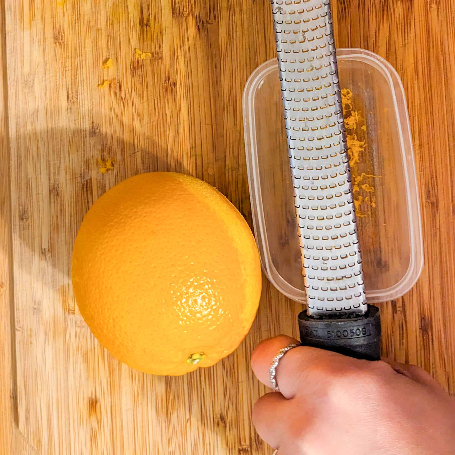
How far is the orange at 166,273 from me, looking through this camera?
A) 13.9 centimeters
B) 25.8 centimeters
B)
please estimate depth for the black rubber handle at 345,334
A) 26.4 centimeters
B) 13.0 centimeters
A)
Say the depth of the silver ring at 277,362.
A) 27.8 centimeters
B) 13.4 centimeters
A)
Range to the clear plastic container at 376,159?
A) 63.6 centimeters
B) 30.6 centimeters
B)
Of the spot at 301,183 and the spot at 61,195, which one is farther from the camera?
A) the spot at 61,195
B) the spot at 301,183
A)
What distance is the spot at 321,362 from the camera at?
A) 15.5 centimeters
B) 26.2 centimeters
B)
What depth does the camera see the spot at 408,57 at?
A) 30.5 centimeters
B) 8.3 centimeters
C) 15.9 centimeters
A)
